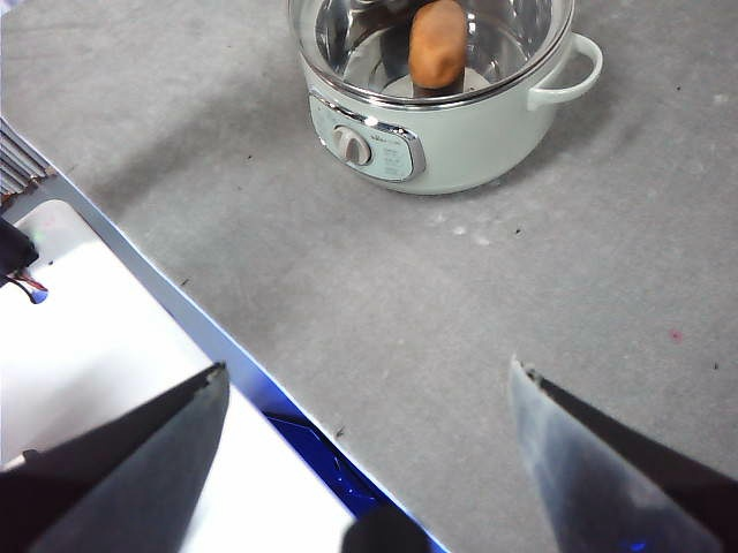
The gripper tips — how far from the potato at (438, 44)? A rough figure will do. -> 0.41 m
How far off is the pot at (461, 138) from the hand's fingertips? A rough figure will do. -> 0.33 m
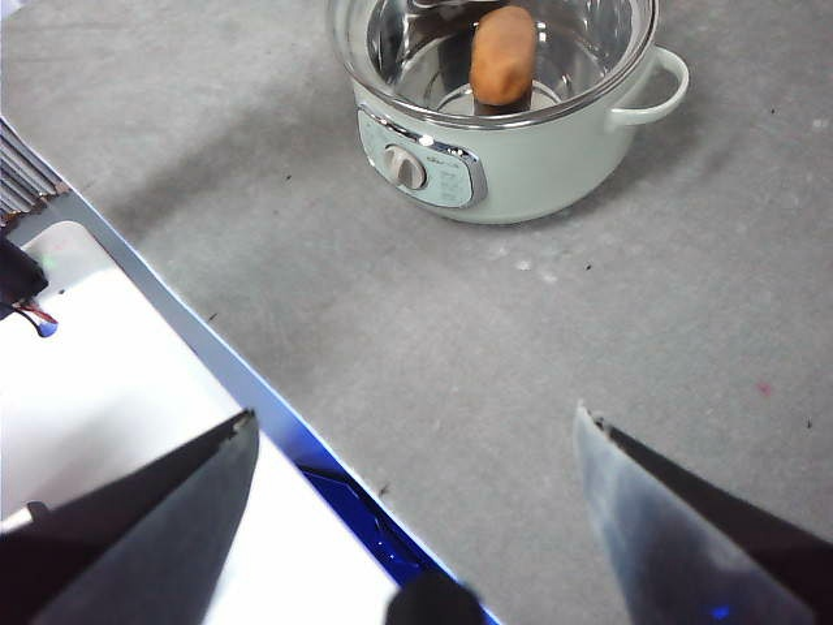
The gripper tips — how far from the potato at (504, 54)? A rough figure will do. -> 0.42 m
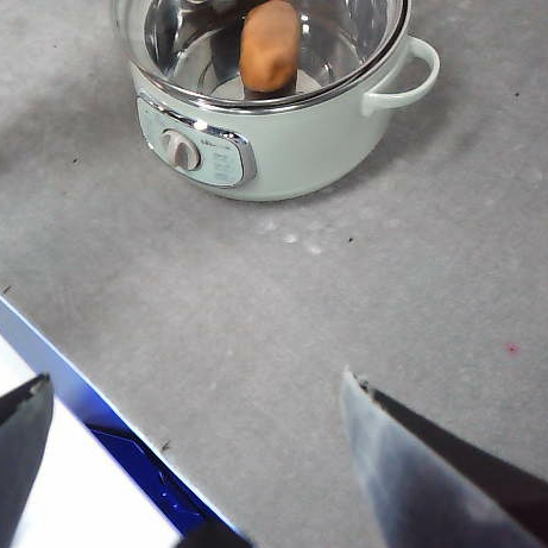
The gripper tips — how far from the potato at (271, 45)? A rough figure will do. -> 0.41 m
